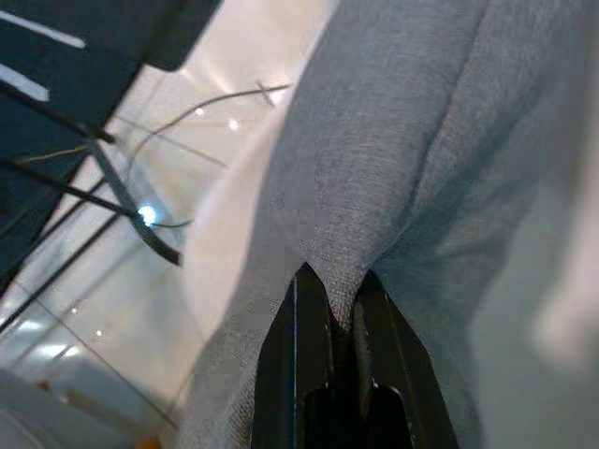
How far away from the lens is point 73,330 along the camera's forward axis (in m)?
0.966

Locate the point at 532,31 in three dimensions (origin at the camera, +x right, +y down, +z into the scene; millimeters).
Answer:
(70, -57, 113)

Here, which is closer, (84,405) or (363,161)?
(363,161)

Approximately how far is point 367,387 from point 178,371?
896 mm

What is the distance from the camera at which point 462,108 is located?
0.101 metres

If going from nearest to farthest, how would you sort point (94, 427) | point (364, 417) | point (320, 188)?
point (364, 417) < point (320, 188) < point (94, 427)

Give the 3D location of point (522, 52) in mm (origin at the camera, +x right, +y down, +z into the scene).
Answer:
(66, -50, 112)

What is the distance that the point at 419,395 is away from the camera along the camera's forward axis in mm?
64

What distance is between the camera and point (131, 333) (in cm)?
91.7

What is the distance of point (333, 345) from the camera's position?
79 mm

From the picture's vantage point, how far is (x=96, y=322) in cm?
95.6

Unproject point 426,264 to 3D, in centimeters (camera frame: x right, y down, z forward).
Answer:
(4.1, 1.4, 12.2)

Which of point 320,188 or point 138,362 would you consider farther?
point 138,362

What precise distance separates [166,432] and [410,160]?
933mm

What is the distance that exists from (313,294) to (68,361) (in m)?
1.090

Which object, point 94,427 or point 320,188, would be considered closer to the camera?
point 320,188

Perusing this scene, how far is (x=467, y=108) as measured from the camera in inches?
4.01

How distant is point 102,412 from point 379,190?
102.5 centimetres

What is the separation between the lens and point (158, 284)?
0.940 meters

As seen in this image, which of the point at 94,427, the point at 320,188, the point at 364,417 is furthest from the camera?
the point at 94,427

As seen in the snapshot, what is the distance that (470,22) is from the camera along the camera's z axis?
0.361ft

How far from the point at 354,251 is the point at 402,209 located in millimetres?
16

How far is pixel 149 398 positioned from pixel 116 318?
21.8 centimetres
